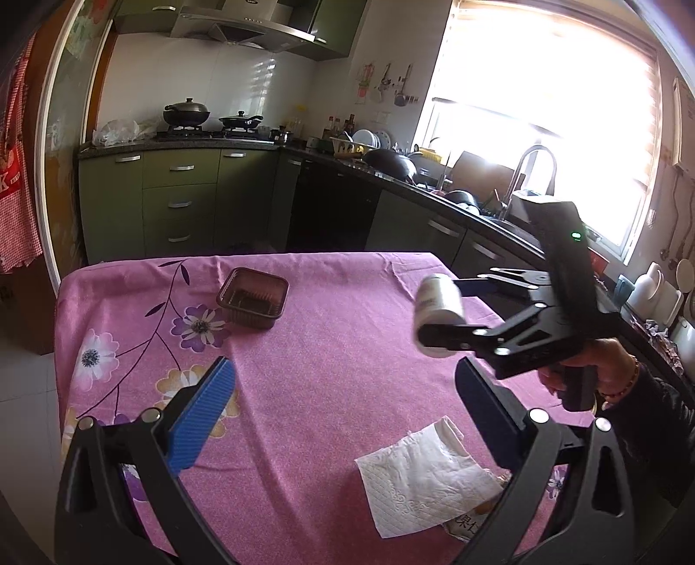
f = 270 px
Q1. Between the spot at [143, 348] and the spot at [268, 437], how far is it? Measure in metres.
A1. About 0.142 metres.

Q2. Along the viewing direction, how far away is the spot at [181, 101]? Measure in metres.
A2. Looks like 1.245 metres.

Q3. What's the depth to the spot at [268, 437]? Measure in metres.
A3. About 0.168 metres.

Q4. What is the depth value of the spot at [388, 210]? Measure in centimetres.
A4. Somewhere near 103.2 centimetres.

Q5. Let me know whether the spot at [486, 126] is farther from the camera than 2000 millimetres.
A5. no

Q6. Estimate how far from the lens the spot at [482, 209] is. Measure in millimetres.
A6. Maybe 1102 millimetres.

